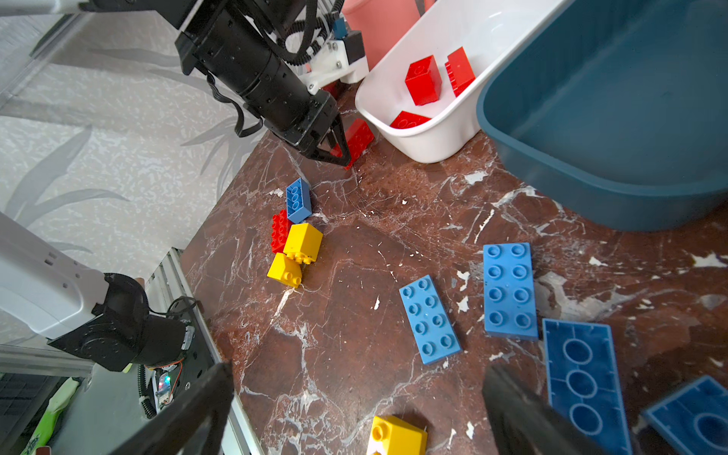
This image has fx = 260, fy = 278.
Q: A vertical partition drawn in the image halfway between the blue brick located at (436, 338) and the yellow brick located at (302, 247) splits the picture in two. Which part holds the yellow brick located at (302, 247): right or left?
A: left
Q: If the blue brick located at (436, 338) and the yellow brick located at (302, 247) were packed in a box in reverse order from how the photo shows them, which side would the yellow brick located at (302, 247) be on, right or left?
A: right
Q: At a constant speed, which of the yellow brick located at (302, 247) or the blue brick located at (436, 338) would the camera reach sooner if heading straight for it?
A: the blue brick
